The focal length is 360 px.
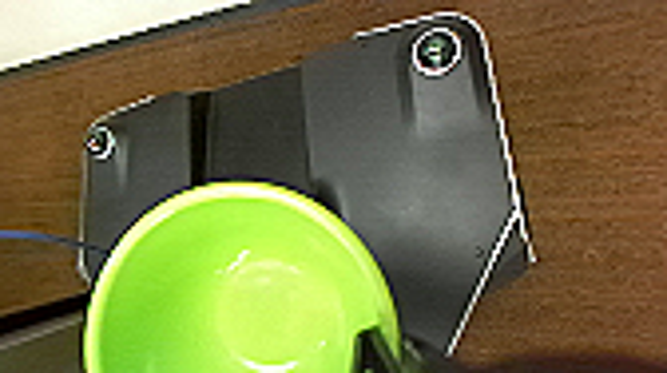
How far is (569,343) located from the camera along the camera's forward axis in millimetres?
515

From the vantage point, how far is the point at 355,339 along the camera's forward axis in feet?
0.465

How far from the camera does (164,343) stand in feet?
0.517

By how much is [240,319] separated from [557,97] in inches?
19.27

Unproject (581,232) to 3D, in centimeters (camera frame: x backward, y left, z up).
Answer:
(-48.0, -33.4, -6.1)

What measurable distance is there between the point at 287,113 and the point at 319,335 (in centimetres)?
41.5

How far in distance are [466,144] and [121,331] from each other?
36.1cm

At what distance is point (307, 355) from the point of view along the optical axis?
0.510 feet

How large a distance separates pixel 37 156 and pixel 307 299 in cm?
108.2

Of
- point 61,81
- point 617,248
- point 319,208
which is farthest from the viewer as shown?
point 61,81

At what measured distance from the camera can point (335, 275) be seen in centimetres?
16.8

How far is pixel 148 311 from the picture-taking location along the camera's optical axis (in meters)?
0.157

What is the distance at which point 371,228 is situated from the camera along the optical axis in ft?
1.383

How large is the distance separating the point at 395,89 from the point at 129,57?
0.737 m

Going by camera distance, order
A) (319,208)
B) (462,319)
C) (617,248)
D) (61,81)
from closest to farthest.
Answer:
(319,208), (462,319), (617,248), (61,81)

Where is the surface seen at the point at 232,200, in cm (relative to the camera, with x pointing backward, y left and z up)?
(-15.2, 4.3, -0.6)

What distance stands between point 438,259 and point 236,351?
277mm

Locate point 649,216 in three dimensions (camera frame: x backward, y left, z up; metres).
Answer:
(-0.482, -0.426, -0.040)

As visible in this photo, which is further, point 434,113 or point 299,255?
point 434,113

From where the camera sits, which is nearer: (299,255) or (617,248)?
(299,255)

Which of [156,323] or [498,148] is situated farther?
[498,148]

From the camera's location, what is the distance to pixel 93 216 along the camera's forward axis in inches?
23.44

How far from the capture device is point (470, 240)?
0.381 metres
